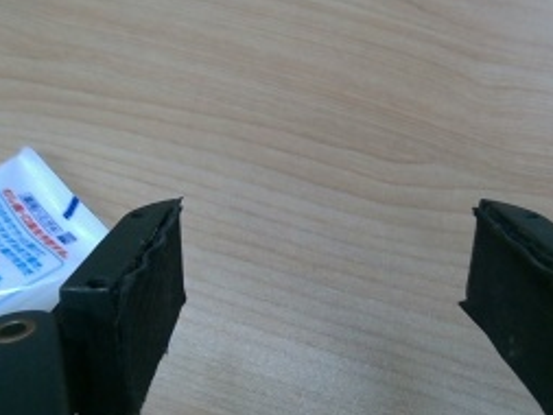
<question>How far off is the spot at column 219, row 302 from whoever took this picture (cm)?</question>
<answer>14.3</answer>
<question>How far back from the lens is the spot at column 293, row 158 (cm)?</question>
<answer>17.1</answer>
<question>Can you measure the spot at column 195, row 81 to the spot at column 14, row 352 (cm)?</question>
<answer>14.8</answer>
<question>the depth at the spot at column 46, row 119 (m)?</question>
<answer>0.183</answer>
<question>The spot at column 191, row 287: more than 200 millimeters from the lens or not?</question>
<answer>No</answer>
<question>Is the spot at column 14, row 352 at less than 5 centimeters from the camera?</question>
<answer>No</answer>
